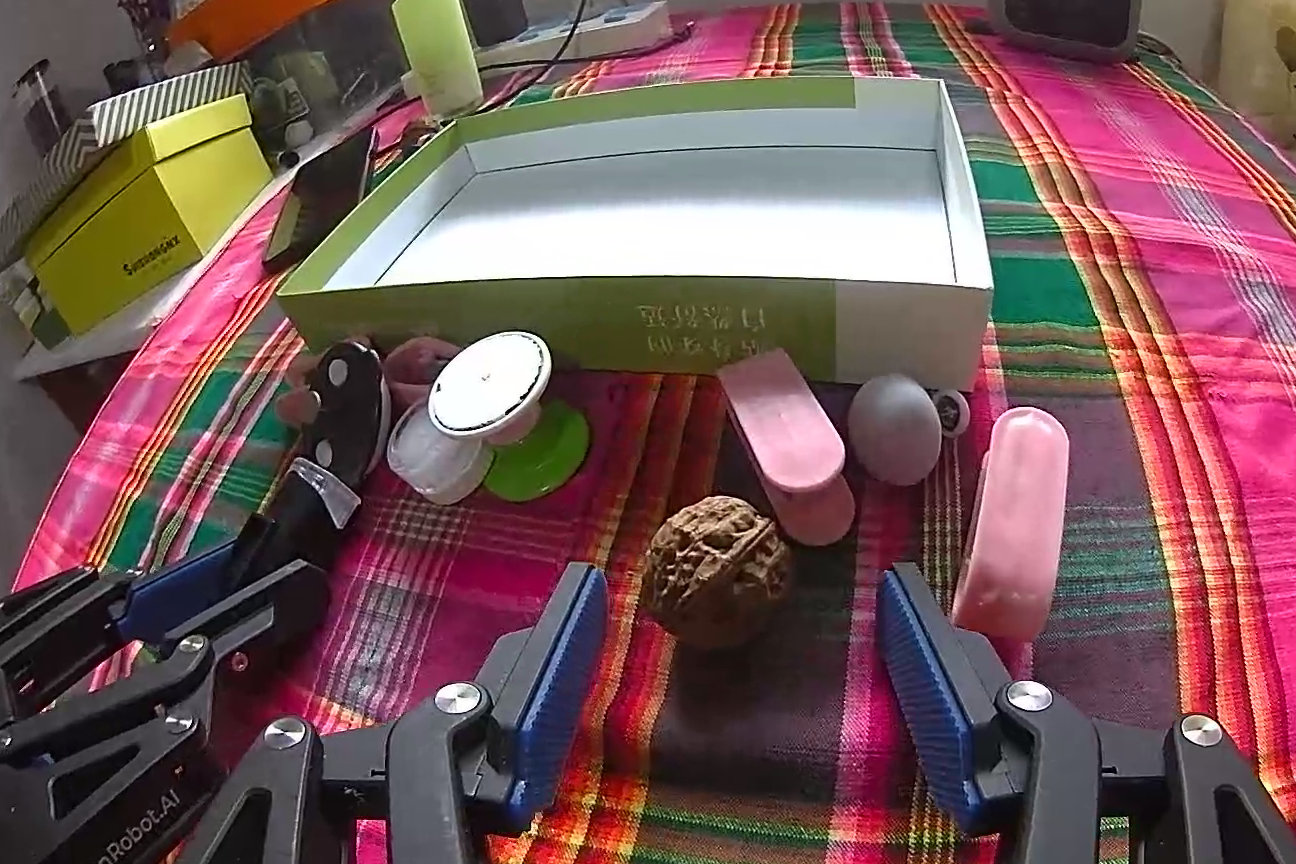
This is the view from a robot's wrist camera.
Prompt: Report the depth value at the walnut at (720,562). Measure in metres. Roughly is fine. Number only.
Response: 0.11

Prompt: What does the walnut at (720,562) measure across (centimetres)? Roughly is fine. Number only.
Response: 3

